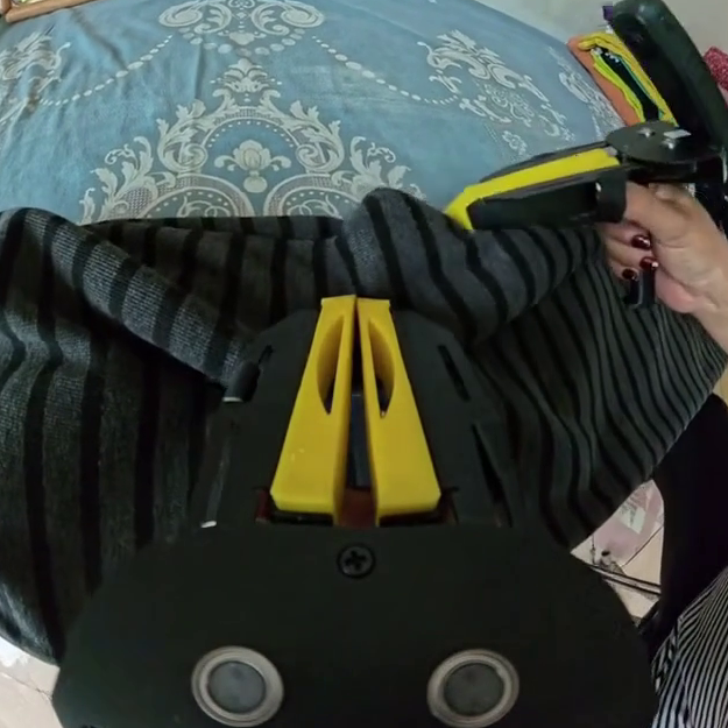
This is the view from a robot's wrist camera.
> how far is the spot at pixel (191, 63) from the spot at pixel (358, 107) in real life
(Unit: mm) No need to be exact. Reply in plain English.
The Euclidean distance from the spot at pixel (358, 107) to the spot at pixel (191, 63) measures 214 mm.
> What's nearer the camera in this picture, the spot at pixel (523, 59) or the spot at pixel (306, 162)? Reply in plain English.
Out of the spot at pixel (523, 59) and the spot at pixel (306, 162), closest to the camera is the spot at pixel (306, 162).
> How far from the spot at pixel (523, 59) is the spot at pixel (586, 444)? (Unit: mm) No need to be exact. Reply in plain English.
From the spot at pixel (586, 444) to the spot at pixel (523, 59) it is 736 mm.
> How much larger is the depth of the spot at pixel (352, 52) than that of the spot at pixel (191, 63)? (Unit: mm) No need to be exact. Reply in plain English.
Subtracting the depth of the spot at pixel (191, 63) from that of the spot at pixel (352, 52) gives 65 mm.
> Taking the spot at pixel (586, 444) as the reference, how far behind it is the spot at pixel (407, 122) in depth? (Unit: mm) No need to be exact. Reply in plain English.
The spot at pixel (407, 122) is more remote from the camera than the spot at pixel (586, 444) by 77 mm.
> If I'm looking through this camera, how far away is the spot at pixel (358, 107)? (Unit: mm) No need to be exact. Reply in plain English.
From the viewpoint of this photo, the spot at pixel (358, 107) is 287 mm away.
